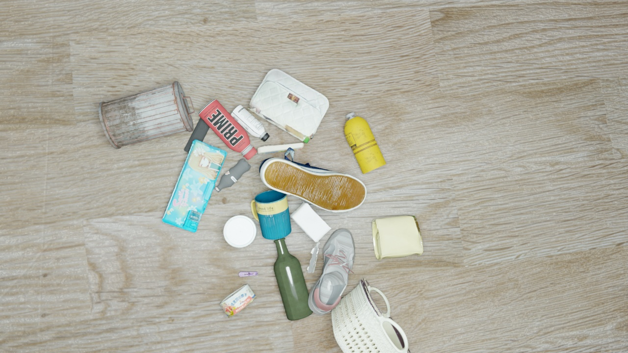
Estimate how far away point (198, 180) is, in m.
1.15
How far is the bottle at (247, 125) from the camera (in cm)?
120.5
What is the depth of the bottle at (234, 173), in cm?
118.9
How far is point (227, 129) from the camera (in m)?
1.15
